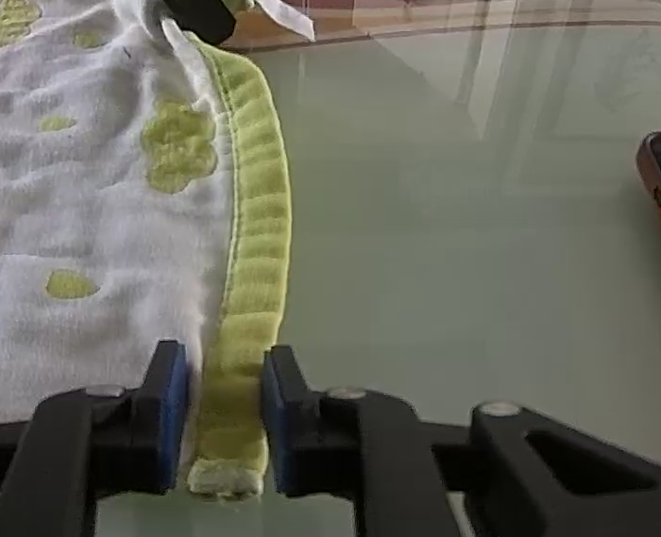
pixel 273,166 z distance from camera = 18 cm
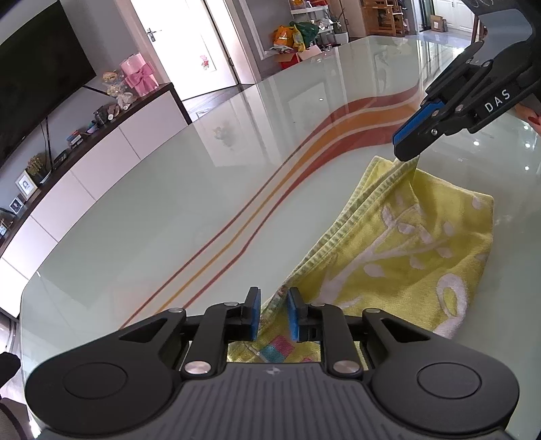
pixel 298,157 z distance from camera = 29 cm
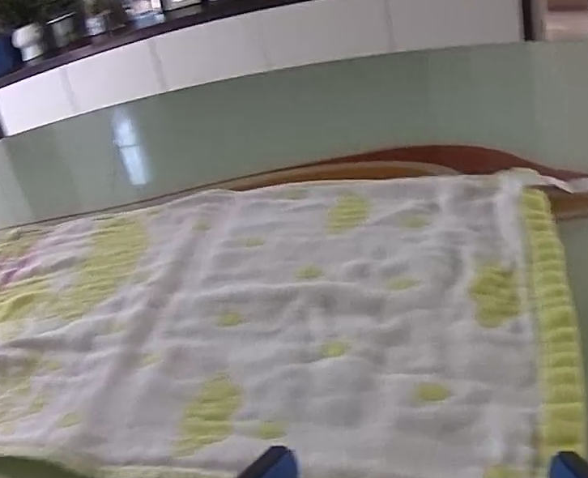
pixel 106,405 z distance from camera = 24 cm
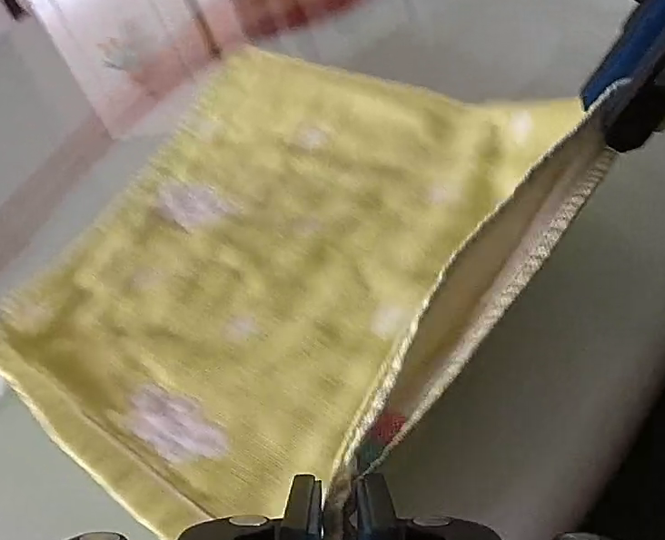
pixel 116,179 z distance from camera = 35 cm
